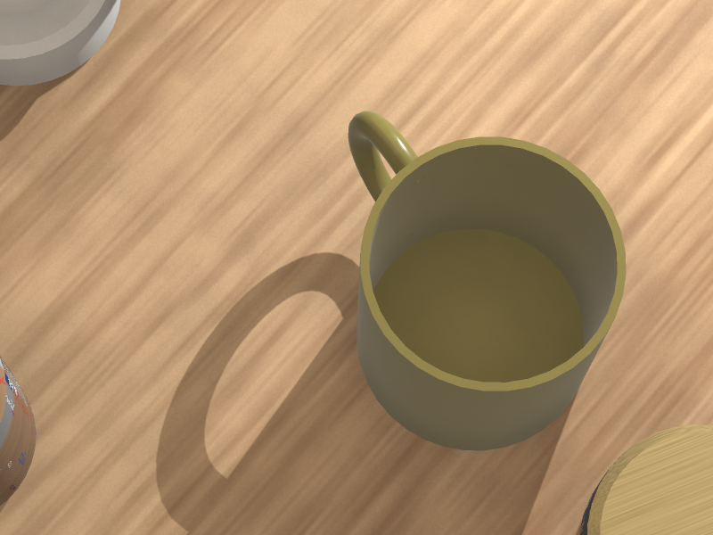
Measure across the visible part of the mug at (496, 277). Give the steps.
True size ~ 9.0 cm
Endpoints: (359, 283), (626, 272)
Size in pixels = sqrt((626 - 359)**2 + (283 - 272)**2) = 267 px
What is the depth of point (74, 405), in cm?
75.8
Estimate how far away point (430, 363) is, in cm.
76.1
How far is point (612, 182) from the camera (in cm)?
78.7
